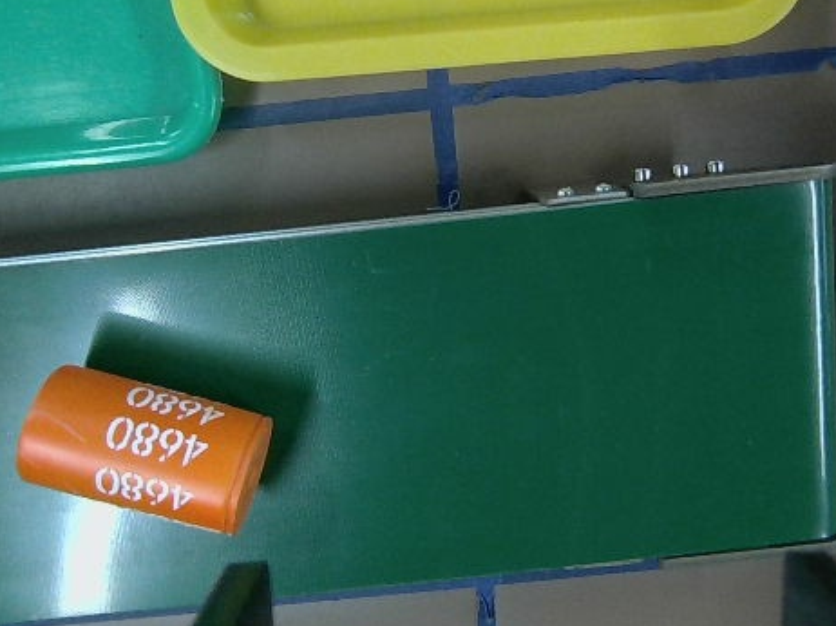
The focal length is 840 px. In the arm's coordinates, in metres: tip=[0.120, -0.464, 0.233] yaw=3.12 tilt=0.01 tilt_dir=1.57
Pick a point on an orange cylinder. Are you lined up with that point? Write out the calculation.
Orange cylinder: at (152, 449)
Spot straight below the gripper: (490, 365)
Error right in the image: about -0.128 m
Error up in the image: about -0.026 m
Image right, in the arm's axes = (cos(yaw), sin(yaw)) = (cos(3.12), sin(3.12)) = (-1.000, 0.022)
Image up, in the arm's axes = (-sin(yaw), cos(yaw)) = (-0.022, -1.000)
Move = error right * image right + error up * image up = -0.128 * (-1.000, 0.022) + (-0.026) * (-0.022, -1.000) = (0.129, 0.023) m
New position = tip + move = (0.120, -0.464) + (0.129, 0.023) = (0.249, -0.441) m
Distance to move = sqrt(0.129^2 + 0.023^2) = 0.131 m
Lined up (within 0.02 m)? 0.131 >= 0.02, so no
